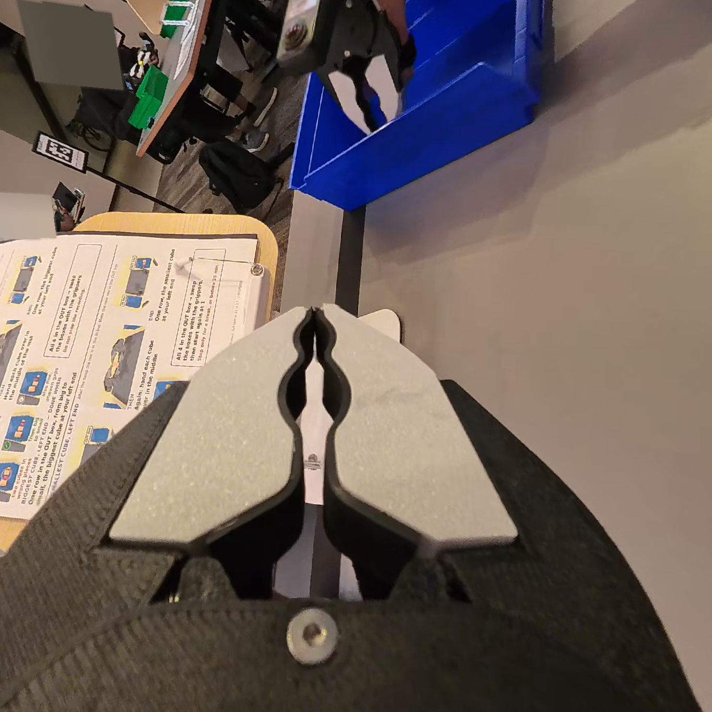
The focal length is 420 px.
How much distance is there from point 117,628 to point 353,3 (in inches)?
18.94

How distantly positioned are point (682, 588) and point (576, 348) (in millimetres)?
164

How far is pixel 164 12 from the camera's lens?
2144 mm

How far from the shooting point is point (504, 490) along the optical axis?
7.4 cm

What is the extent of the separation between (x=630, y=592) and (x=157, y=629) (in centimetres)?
6.2

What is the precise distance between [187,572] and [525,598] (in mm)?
46

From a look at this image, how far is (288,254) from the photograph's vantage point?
709mm

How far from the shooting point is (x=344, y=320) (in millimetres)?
116

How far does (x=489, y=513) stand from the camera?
70mm

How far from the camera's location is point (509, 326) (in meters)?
0.395

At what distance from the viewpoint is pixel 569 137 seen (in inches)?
15.68

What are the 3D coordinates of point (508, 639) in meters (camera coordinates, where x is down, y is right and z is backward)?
(0.033, 0.017, -0.052)

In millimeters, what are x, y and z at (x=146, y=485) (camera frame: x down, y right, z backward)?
(22, -36, -68)

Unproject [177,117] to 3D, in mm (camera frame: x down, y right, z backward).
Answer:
(-1306, -985, -2159)

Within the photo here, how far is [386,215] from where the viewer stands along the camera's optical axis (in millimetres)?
552

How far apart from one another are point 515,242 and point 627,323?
0.415 ft

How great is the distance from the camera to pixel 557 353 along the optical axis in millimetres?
359
